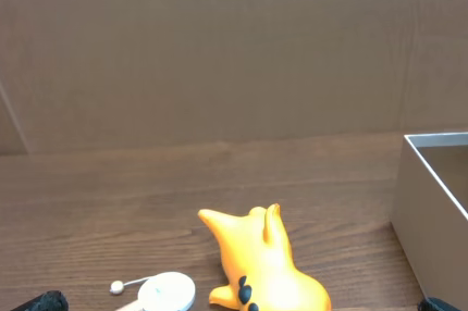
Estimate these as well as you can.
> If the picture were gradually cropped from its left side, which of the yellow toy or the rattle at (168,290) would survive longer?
The yellow toy.
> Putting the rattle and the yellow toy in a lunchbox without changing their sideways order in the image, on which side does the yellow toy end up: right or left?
Right.
